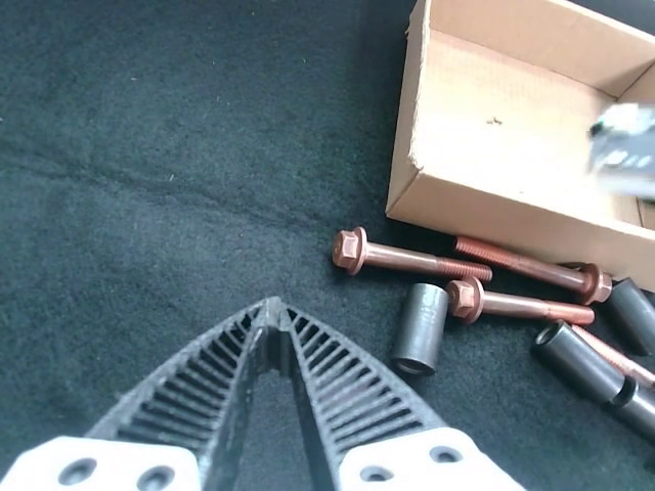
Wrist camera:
Width of the lone sleeve at (420, 328) please. I need it in cm. Approximately 1.7 cm
What length does the lone sleeve at (420, 328) have in cm? Approximately 3.5 cm
